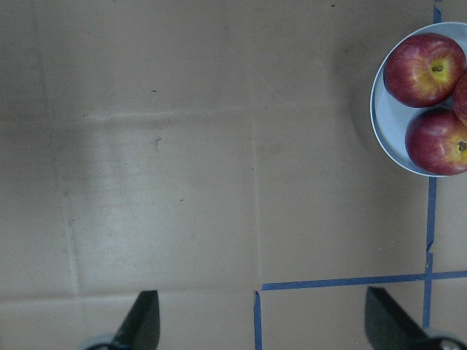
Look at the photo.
### In the gripper's frame of reference, is the plate located at 391,117 up or down from the jaws' axis, and how much (inches)? Round it. Format: JSON Positive means up.
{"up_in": 4}

### Along the approach vector, what's the offset from the TCP to the apple located at 424,68 (inches)? Round it. Format: JSON
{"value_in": 8}

### Gripper needs to face the apple located at 424,68. What's the shift across and up/down (inches)? Round it. Format: JSON Use signs: + is left and up.
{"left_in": -7, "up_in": 6}

### Along the line the hand is pointing, how far ahead of the fingertips does the plate located at 391,117 lie (inches)? Round it. Format: JSON
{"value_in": 11}

### What left-right shift would put the TCP in line with the plate located at 391,117 (inches)? Round it. Format: JSON Use signs: + is left.
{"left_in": -7}

